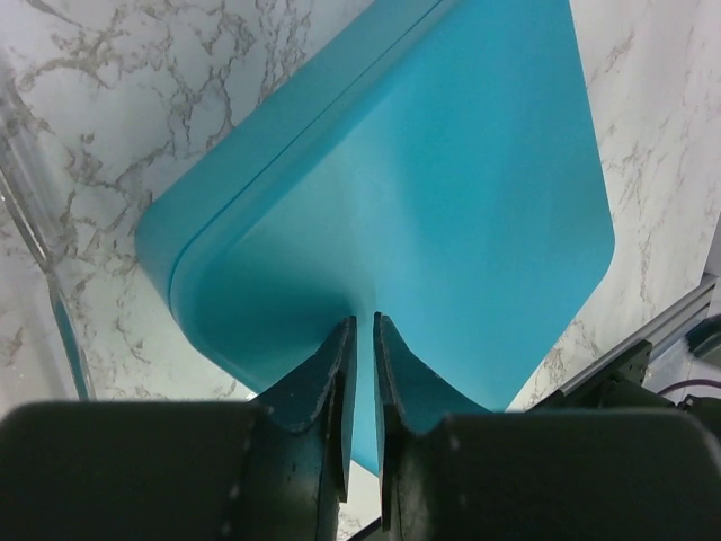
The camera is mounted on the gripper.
<question>How far into the scene is the surface at (88, 223), counting from the camera?
1. 24.4 centimeters
2. 15.5 centimeters</question>
<answer>2</answer>
<question>Between the surface at (205, 294) and the surface at (197, 343), what's the distance, in cm?</question>
<answer>1.5 centimeters</answer>
<question>Where along the depth axis is the surface at (63, 98), counting from the camera?
1. 6.8 centimeters
2. 14.1 centimeters
3. 29.1 centimeters
4. 60.4 centimeters</question>
<answer>2</answer>
<question>Roughly how far is the surface at (63, 98) from the surface at (408, 397) in the actual scene?
1. 20.4 centimeters
2. 14.4 centimeters</question>
<answer>2</answer>
<question>From this vantage point, how far off is the surface at (693, 301)?
1. 60.6 centimeters
2. 30.1 centimeters
3. 7.4 centimeters
4. 14.9 centimeters</question>
<answer>1</answer>
